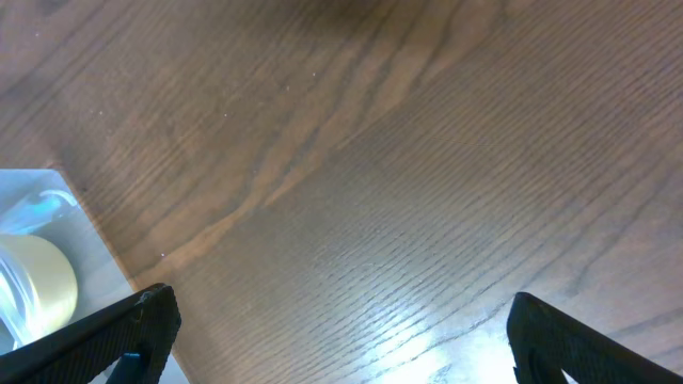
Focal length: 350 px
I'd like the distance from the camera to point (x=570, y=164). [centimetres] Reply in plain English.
I'd estimate 22.9 centimeters.
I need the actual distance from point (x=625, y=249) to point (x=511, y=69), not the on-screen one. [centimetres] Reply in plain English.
It's about 14.2 centimeters.
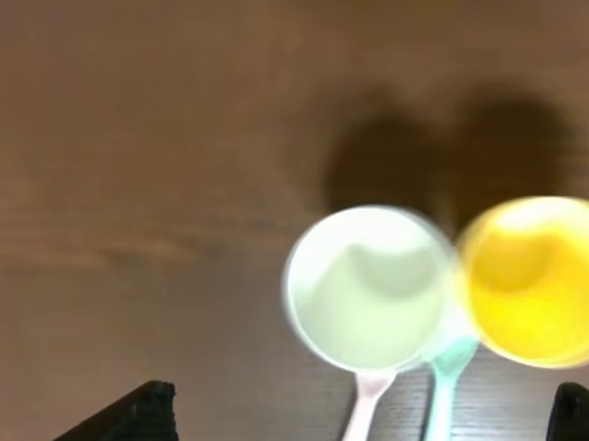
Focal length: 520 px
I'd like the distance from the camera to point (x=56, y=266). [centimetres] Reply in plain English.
I'd estimate 35.1 centimeters.
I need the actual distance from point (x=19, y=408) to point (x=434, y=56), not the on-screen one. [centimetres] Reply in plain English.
It's about 35.5 centimeters.
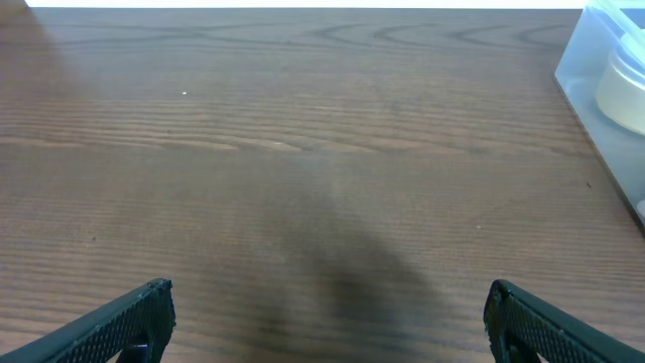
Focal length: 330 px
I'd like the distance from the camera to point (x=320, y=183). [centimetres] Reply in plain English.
I'd estimate 28.9 centimeters.
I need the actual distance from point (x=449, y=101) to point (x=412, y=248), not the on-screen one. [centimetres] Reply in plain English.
It's about 20.1 centimeters.
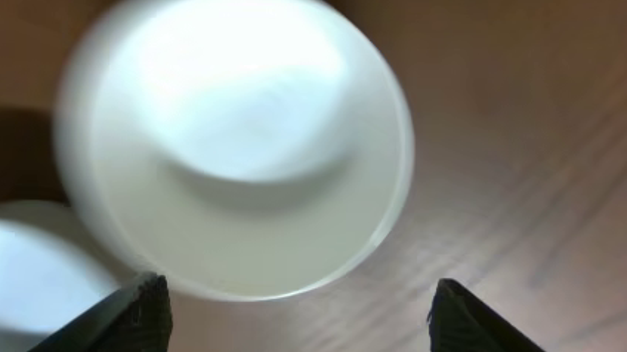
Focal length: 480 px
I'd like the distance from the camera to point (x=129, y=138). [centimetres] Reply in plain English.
I'd estimate 21.4 centimeters.
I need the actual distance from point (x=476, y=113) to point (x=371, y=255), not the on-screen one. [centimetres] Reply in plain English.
It's about 8.4 centimeters.
